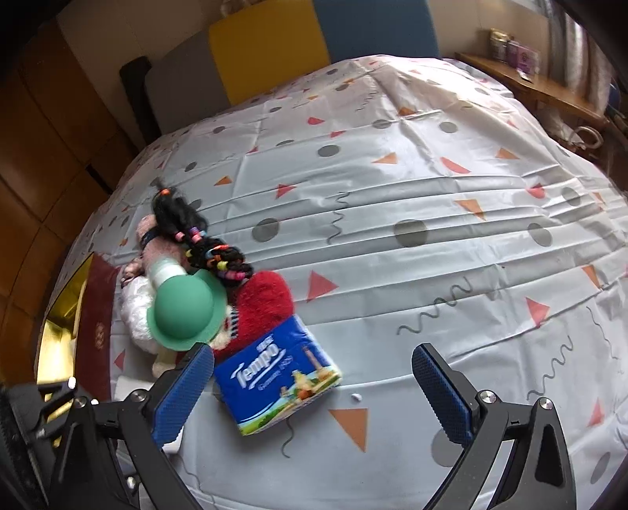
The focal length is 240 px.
[INFO] line length the green hat @ (x=185, y=310) to the red furry cushion @ (x=263, y=306): 62 millimeters.
[INFO] the white cloth @ (x=393, y=196) vs the green hat @ (x=185, y=310) farther: The white cloth.
[INFO] the red furry cushion @ (x=263, y=306) depth from viewpoint: 174 millimeters.
[INFO] the point at (x=152, y=348) or the blue Tempo tissue pack @ (x=275, y=385) in front: The blue Tempo tissue pack @ (x=275, y=385).
[INFO] farther one between the point at (x=257, y=81) and the point at (x=490, y=282): The point at (x=257, y=81).
